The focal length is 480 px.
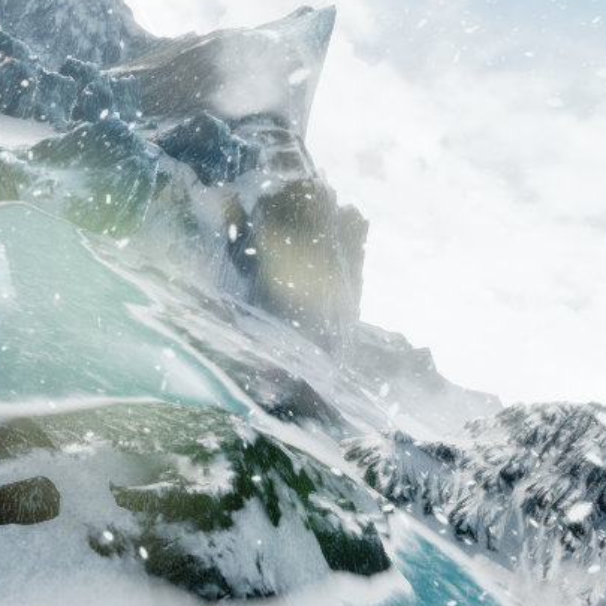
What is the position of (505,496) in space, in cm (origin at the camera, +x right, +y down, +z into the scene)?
(486, 469, 1286)

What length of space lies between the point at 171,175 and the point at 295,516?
88.5ft

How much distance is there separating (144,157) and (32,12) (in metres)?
60.7

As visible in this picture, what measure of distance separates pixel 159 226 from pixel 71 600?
25.2 m

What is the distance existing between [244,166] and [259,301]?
1217cm

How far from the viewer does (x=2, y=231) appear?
14.1 meters

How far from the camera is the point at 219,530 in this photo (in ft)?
18.0

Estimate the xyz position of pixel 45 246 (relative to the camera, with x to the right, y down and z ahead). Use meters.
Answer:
(-9.00, -2.00, 15.62)

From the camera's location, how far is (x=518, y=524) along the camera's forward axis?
12.4 metres

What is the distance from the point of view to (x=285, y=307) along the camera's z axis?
105 ft

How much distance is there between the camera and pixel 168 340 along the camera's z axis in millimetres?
13093

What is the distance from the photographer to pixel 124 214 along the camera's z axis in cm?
2480

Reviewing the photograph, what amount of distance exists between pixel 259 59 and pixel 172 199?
30.3 m

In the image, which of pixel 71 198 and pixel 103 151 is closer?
pixel 71 198

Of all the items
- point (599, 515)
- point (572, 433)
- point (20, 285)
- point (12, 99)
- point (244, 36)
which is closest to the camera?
point (20, 285)

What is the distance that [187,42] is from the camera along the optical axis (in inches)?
2032

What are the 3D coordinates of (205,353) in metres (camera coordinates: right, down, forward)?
(-2.83, 1.41, 13.50)

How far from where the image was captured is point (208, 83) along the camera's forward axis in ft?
152

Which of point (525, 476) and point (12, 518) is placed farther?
point (525, 476)

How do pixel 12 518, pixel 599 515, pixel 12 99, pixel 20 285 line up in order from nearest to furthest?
pixel 12 518, pixel 20 285, pixel 599 515, pixel 12 99

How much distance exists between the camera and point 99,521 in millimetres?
4615

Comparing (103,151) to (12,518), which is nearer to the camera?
(12,518)

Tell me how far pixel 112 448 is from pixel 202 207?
26126 millimetres
